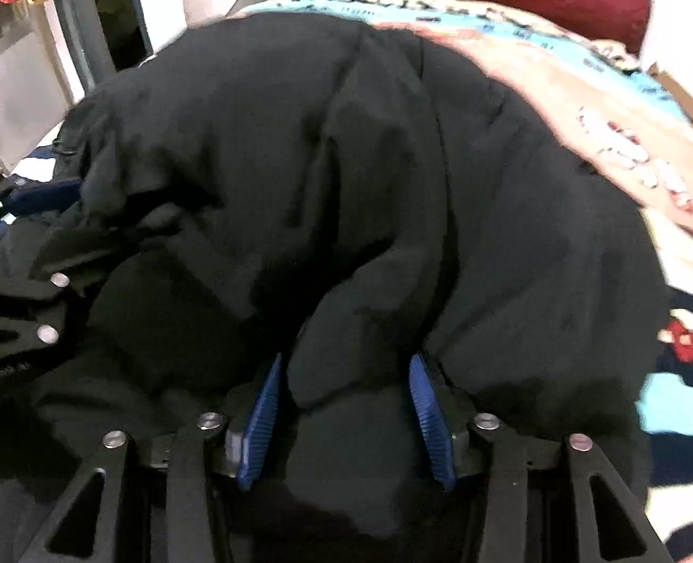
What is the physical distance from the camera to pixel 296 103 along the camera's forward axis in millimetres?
109

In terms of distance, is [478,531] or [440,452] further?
[440,452]

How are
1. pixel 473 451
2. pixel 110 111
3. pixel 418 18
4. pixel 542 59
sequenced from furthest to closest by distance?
pixel 418 18 > pixel 542 59 > pixel 110 111 > pixel 473 451

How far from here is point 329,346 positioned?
104mm

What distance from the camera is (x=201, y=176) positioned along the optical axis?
119 millimetres

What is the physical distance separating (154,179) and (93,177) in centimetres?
4.4

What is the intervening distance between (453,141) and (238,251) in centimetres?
9.3

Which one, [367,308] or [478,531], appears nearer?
[478,531]

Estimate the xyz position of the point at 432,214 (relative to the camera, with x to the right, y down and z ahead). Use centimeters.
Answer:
(2.9, -2.2, 10.7)

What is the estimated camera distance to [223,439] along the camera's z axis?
6.8 cm

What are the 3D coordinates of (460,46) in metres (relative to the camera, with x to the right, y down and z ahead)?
(0.245, -0.503, 0.543)

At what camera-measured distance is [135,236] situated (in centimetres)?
12.5

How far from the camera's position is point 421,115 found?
0.111 m

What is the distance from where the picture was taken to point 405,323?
108 millimetres

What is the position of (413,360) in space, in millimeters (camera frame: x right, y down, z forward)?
(22, 26, 104)

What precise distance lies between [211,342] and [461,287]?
0.088 meters

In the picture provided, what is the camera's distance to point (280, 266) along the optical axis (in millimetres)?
115

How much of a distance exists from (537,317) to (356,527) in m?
0.085

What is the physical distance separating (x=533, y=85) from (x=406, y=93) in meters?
0.552

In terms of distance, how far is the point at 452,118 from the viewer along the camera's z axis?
0.117 meters

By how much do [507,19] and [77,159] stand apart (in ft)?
4.148

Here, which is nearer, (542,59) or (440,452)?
(440,452)

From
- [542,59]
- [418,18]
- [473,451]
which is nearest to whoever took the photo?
[473,451]
